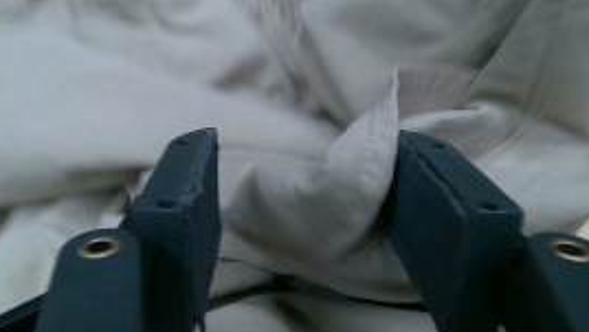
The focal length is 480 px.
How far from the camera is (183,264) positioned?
7.6 centimetres

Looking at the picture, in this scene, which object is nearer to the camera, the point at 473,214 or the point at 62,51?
the point at 473,214

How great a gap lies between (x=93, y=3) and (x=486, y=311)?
9.14 inches

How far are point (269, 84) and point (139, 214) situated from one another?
15.6 centimetres

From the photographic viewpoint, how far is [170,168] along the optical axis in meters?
0.088

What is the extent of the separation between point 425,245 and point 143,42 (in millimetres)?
184

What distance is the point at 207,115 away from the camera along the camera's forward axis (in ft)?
0.660

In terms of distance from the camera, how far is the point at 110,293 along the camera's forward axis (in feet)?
0.194

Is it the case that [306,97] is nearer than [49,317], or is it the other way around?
[49,317]

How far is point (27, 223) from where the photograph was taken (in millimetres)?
190

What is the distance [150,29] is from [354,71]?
10.5 cm

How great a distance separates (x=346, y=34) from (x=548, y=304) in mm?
156

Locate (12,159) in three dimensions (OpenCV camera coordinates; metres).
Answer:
(-0.113, -0.003, 0.185)

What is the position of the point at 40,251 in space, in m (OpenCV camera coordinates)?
(-0.100, 0.034, 0.182)

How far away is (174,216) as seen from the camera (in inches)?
2.90

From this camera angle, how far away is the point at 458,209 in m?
0.077

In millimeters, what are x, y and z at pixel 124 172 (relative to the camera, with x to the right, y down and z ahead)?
(-69, 3, 189)

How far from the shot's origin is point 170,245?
2.94 inches

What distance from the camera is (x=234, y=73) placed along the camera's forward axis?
0.723ft
